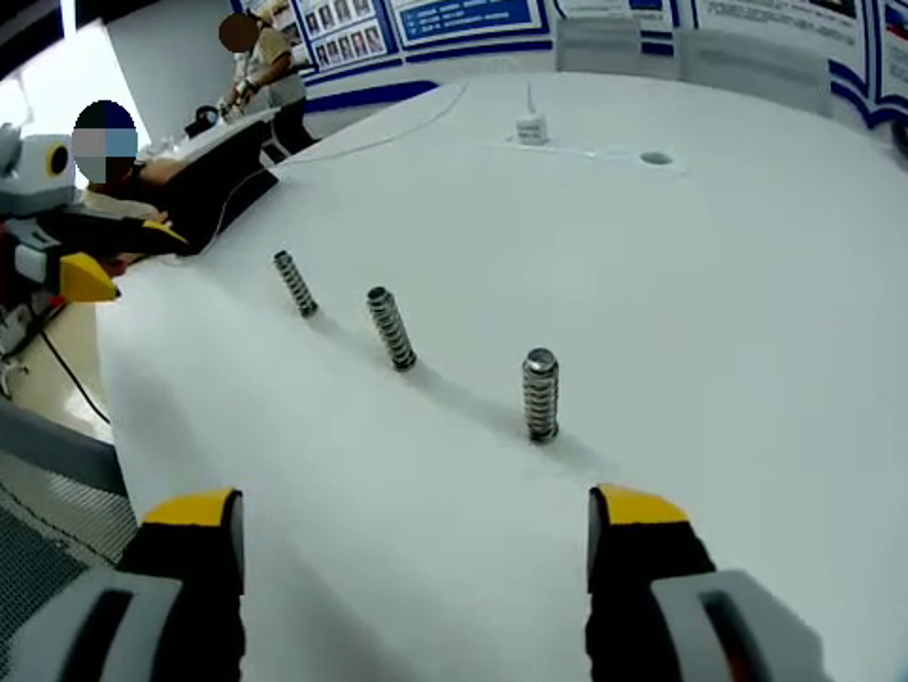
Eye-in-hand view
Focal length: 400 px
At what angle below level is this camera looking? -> 45 deg
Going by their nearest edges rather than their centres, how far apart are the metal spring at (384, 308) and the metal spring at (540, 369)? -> 86 mm
